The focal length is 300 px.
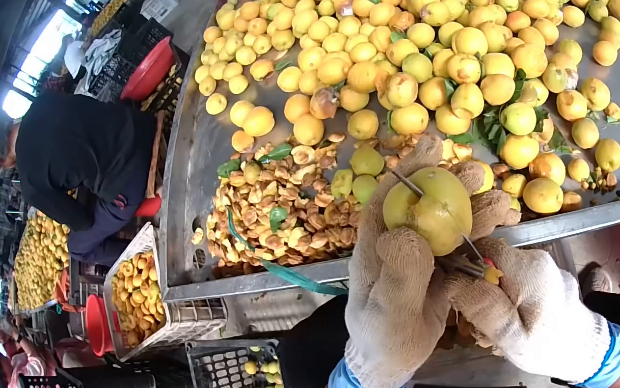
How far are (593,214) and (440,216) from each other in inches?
10.85

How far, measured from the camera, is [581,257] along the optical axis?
1.809 ft

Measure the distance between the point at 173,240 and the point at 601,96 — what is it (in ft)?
2.758

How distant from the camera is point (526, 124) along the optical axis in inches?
11.63

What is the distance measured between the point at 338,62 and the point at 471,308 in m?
0.427

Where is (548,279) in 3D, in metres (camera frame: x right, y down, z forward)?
(0.143, 0.051, 0.137)

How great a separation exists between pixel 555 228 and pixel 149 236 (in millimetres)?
1180

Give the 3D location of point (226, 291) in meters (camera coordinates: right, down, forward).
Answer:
(-0.141, 0.149, 0.460)

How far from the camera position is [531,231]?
0.887ft

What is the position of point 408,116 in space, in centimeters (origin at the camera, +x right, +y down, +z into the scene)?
(13.3, -11.3, 40.4)

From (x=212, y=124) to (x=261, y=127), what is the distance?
21.4cm

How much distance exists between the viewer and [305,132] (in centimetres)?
48.9

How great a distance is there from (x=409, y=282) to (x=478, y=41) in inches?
15.10

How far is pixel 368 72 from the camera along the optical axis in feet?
1.366

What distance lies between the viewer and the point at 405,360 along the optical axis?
160mm

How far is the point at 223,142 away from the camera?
0.653 m

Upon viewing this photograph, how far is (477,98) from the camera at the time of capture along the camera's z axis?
0.325m

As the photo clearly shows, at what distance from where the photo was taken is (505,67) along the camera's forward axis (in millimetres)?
326
